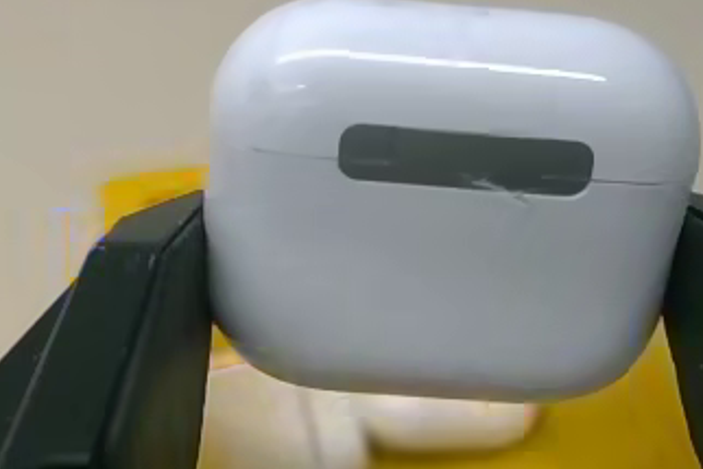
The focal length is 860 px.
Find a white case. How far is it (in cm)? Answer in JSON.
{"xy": [409, 243], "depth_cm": 8.4}
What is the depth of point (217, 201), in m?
0.09
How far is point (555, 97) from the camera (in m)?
0.08
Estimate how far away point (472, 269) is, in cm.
8.5
